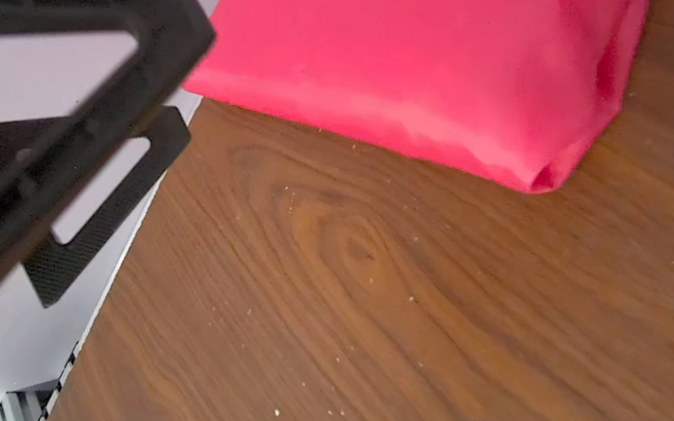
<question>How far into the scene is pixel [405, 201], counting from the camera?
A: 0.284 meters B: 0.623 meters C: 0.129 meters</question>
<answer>A: 0.284 meters</answer>
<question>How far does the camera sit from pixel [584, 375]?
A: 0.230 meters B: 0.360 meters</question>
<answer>A: 0.230 meters</answer>
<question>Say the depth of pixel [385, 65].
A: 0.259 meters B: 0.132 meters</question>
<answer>A: 0.259 meters</answer>
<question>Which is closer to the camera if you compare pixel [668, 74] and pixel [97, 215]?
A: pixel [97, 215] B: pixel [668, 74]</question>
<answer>A: pixel [97, 215]</answer>
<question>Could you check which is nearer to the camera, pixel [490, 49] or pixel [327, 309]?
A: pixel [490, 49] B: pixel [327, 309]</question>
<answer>A: pixel [490, 49]</answer>
